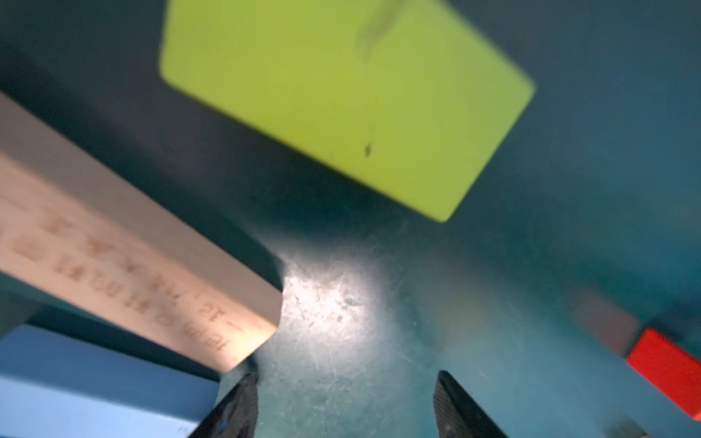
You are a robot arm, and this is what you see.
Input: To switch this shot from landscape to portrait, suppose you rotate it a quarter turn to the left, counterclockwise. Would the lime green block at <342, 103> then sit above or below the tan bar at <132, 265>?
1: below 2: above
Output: 2
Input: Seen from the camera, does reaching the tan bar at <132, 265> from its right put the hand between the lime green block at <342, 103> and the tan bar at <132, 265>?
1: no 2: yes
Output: 2
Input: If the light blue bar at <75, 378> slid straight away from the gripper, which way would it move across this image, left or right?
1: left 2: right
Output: 1
